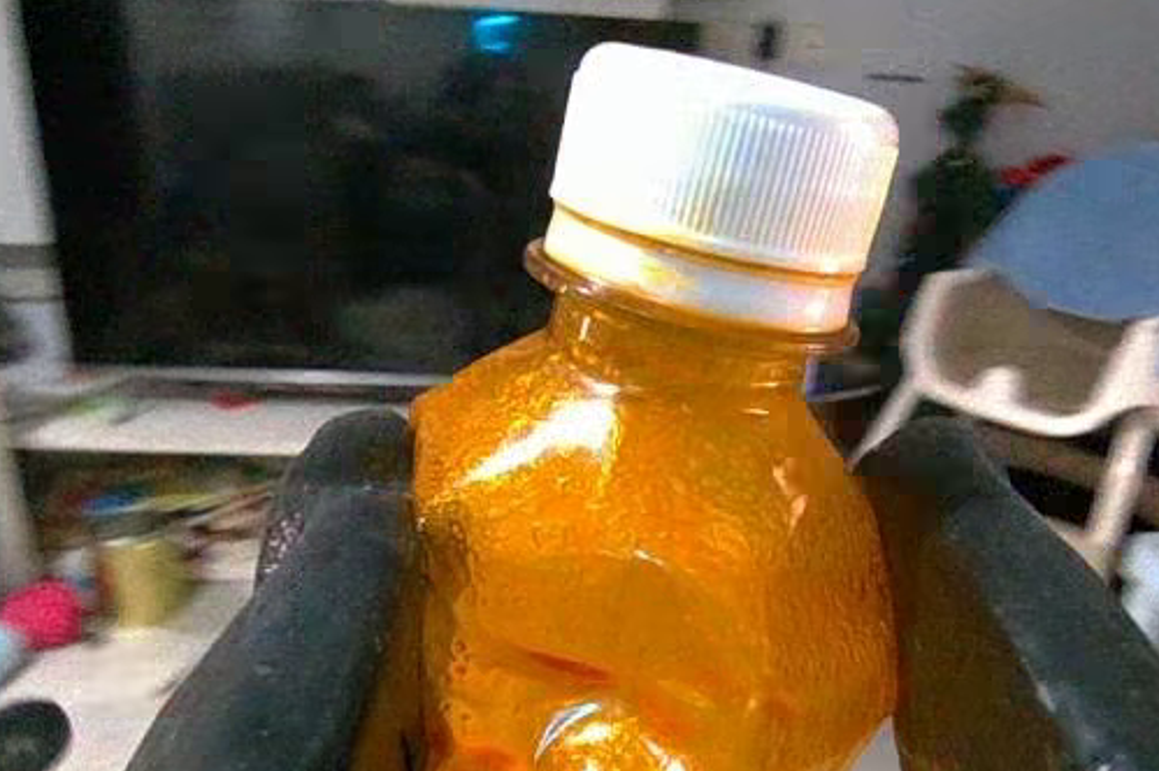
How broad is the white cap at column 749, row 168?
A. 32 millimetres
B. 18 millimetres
B.
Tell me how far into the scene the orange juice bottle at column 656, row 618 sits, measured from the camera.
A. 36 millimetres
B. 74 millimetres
B.
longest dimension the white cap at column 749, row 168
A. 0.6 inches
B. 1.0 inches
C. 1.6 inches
B.
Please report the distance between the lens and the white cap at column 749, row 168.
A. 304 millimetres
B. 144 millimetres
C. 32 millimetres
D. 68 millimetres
D.
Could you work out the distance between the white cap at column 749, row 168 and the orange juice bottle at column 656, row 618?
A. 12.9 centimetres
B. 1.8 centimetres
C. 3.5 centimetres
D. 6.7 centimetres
C.
